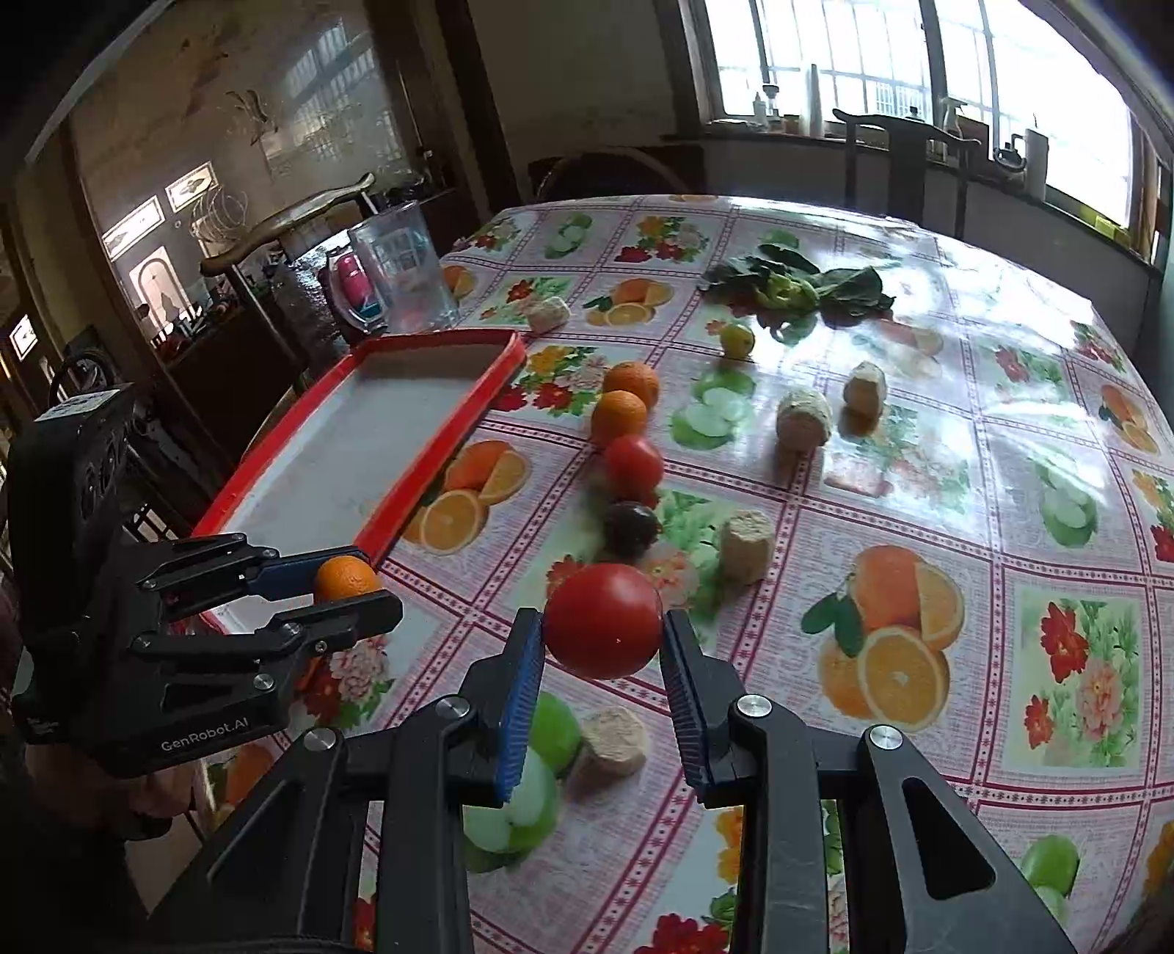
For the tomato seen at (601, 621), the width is three centimetres.
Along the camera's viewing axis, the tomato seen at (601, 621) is eleven centimetres out.
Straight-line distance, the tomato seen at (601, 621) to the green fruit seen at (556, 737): eight centimetres.
